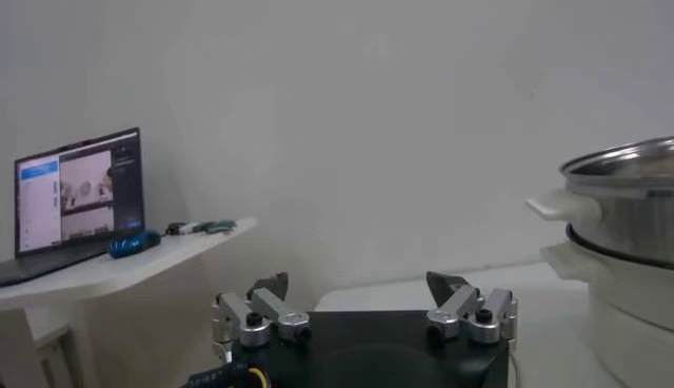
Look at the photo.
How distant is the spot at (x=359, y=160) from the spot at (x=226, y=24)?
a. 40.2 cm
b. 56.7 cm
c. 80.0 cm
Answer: a
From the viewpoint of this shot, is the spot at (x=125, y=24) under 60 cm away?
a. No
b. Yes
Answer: a
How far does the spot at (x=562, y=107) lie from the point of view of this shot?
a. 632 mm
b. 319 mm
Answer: a
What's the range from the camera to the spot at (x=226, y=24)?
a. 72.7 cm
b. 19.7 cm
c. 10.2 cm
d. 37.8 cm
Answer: a
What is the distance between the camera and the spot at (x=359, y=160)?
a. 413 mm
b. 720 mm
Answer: b
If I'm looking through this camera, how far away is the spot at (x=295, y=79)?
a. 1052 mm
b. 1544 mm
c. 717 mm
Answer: c
